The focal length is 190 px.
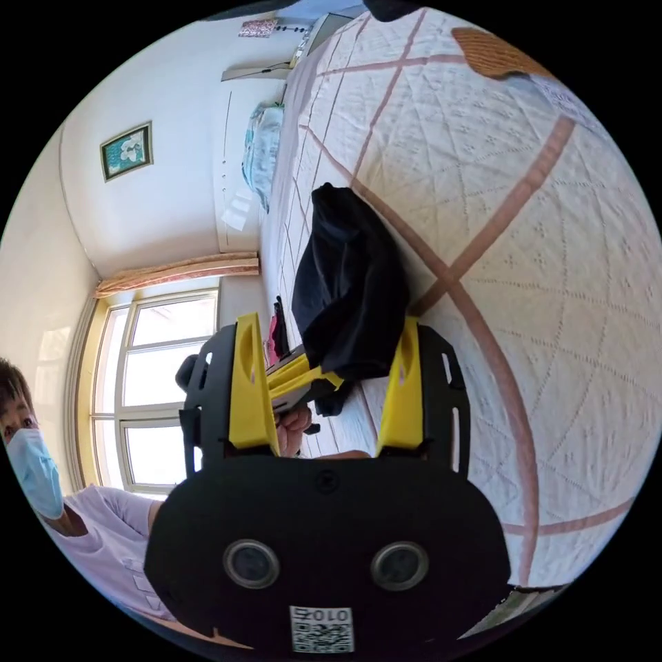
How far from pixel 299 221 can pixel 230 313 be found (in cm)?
180.5

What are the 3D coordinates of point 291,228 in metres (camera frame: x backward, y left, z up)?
(-0.632, 0.148, 0.401)

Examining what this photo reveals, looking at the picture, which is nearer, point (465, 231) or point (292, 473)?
point (292, 473)

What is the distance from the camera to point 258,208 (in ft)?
5.87

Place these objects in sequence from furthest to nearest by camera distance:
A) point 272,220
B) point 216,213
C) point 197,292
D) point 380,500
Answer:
1. point 197,292
2. point 216,213
3. point 272,220
4. point 380,500

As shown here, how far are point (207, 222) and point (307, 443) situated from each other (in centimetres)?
244.0

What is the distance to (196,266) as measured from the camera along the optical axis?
187.7 centimetres

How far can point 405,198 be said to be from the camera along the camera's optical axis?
0.15 meters

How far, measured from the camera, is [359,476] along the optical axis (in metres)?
0.05

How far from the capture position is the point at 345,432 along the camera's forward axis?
0.36 meters

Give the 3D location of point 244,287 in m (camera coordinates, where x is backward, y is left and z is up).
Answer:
(-2.150, 1.059, 0.617)

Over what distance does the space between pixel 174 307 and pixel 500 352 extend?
295.3 centimetres

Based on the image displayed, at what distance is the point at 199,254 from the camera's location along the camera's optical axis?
2.00 meters

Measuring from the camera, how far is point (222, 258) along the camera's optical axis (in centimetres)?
203.0

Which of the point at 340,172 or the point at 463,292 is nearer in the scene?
the point at 463,292

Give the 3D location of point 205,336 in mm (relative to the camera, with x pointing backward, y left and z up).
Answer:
(-1961, 1462, 24)

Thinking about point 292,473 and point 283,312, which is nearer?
point 292,473

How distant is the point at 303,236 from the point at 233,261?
2013 mm

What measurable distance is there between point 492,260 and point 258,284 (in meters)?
2.40

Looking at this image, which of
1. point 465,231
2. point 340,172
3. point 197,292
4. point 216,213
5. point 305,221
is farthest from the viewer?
point 197,292

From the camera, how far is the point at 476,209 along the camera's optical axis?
0.09 meters

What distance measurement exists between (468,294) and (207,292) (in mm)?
2806

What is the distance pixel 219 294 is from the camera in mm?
2049
